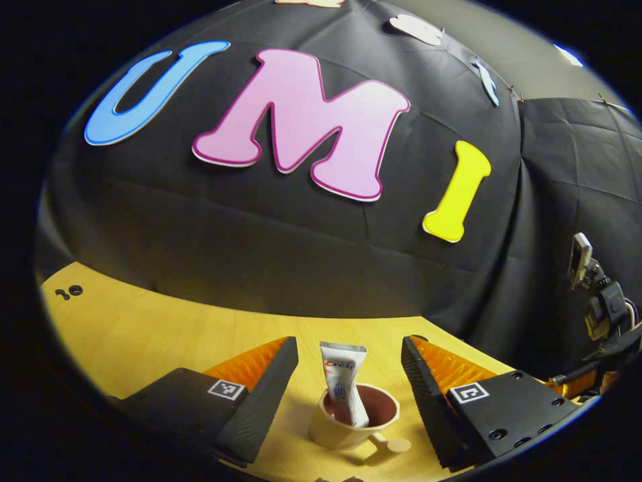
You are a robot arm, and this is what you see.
(1) nearer the camera? the toothpaste tube at <343, 383> or the spot at <408, 150>
Solution: toothpaste tube at <343, 383>
(2) Depth estimate for the spot at <249, 175>, please. [m] Just the number.
Solution: 0.333
(3) How far away does the spot at <261, 207> sit from the point where this was shot? [m] Just the number.
Solution: 0.357
(4) Let me know the depth of the spot at <178, 303>. [m] Just the number.
Solution: 0.373
(5) Please determine how far apart the toothpaste tube at <343, 383> and the spot at <532, 242> are. [m] Just the number.
Solution: 0.892
